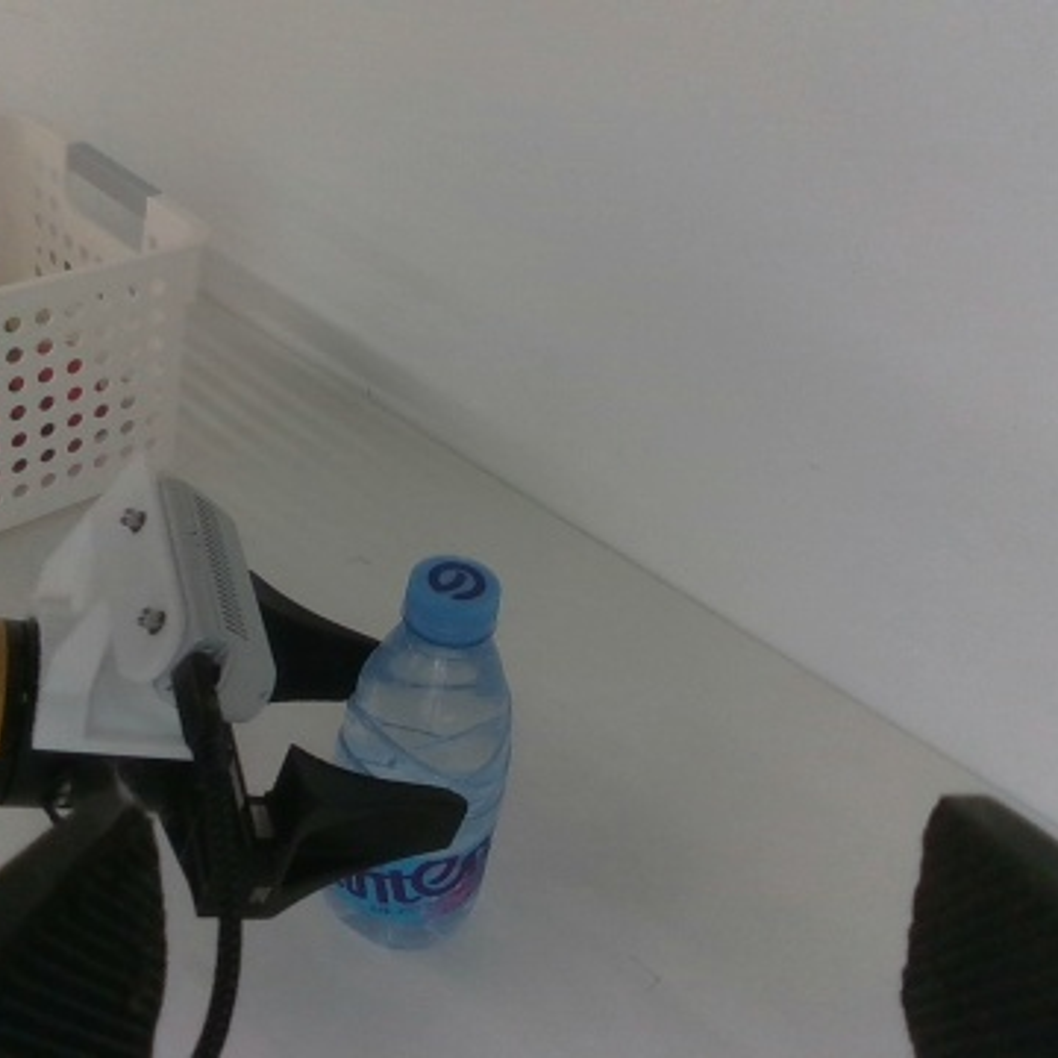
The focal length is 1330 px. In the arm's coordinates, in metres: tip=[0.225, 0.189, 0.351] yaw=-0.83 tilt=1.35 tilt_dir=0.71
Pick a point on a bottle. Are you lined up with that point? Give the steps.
Bottle: pixel (427, 709)
Where the gripper would land if lowered straight down: below the image
Error right in the image ≈ 0.005 m
Error up in the image ≈ 0.250 m
Image right, in the arm's axes = (cos(yaw), sin(yaw)) = (cos(-0.83), sin(-0.83)) = (0.675, -0.738)
Image up, in the arm's axes = (-sin(yaw), cos(yaw)) = (0.738, 0.675)
Move = error right × image right + error up × image up = 0.005 × (0.675, -0.738) + 0.250 × (0.738, 0.675) = (0.188, 0.165) m
Target = tip + move = (0.225, 0.189) + (0.188, 0.165) = (0.413, 0.354) m
Distance to move = √(0.188² + 0.165²) = 0.250 m
Lined up (within 0.02 m)? 0.250 ≥ 0.02, so no
